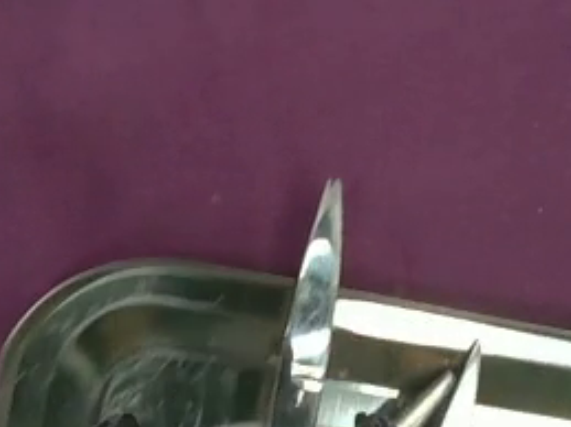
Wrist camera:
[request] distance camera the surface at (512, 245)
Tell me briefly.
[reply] The surface at (512, 245) sits 19.2 centimeters from the camera.
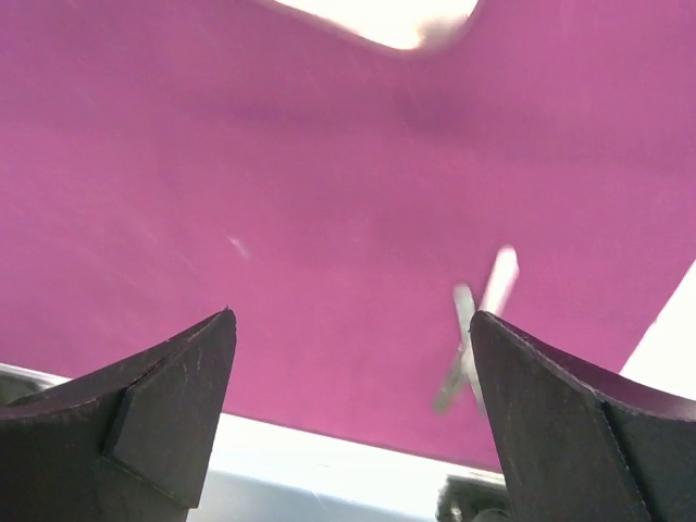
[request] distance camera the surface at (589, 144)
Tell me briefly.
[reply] The surface at (589, 144) sits 21.6 centimeters from the camera.
